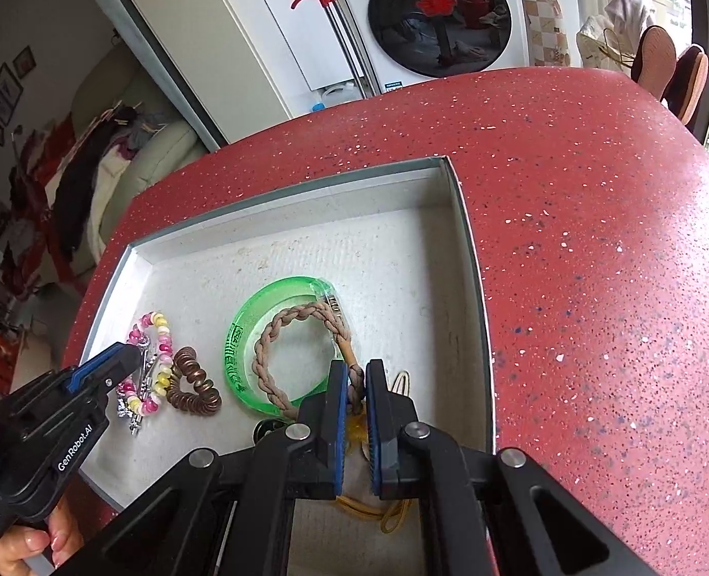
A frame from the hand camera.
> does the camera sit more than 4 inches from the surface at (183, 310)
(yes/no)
yes
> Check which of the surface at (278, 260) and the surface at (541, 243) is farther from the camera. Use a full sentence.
Looking at the surface at (278, 260) and the surface at (541, 243), the one further back is the surface at (278, 260).
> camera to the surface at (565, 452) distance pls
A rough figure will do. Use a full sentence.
From the viewpoint of this photo, the surface at (565, 452) is 4 inches away.
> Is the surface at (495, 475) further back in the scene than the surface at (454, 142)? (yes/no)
no
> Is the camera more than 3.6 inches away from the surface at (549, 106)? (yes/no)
yes
